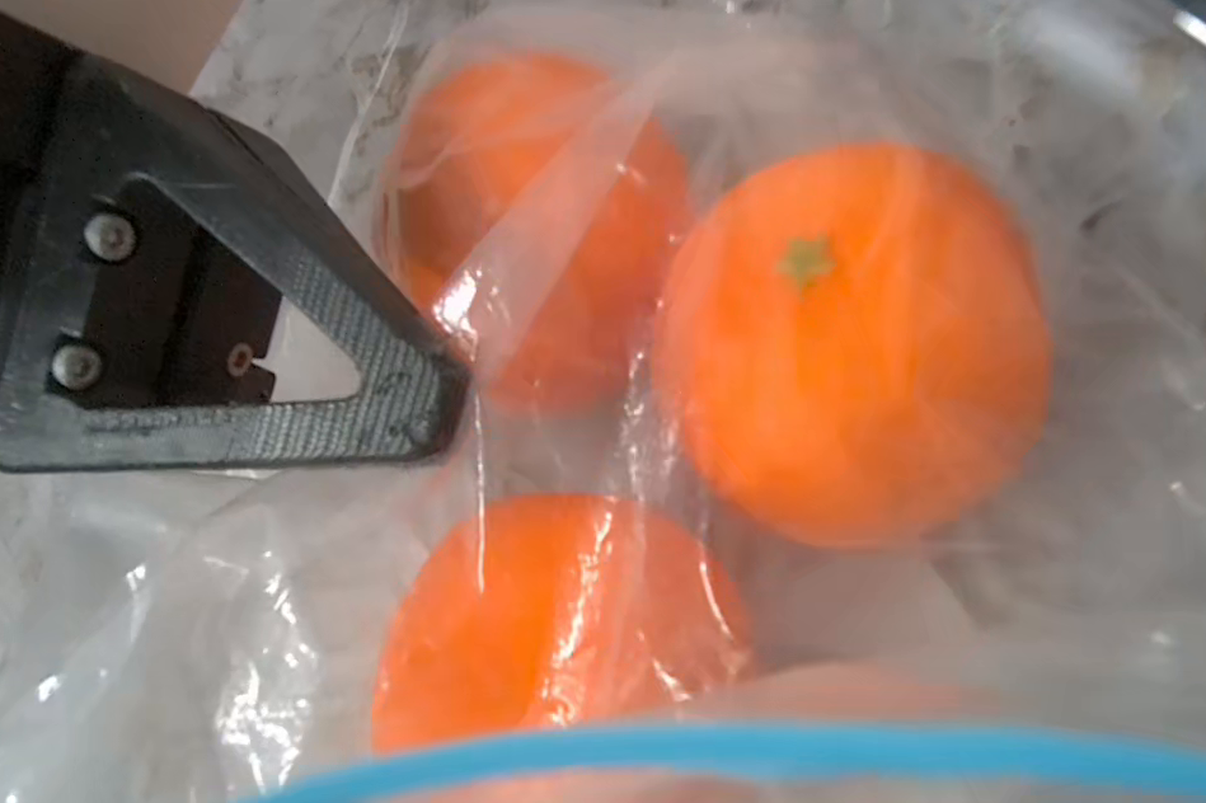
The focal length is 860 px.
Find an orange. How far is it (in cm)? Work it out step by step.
Pixel: (852, 342)
Edge pixels: (659, 391), (1039, 304)
Size in pixels = sqrt((1039 - 659)^2 + (391 - 304)^2) = 390 px
True size: about 6.5 cm
Distance from the camera = focal length * true size / size in pixels = 860 * 6.5 / 390 = 14.3 cm
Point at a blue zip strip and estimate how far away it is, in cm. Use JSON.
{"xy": [995, 750], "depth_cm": 15.1}
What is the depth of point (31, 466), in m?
0.14
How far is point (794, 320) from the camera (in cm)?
14.3
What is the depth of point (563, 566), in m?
0.15
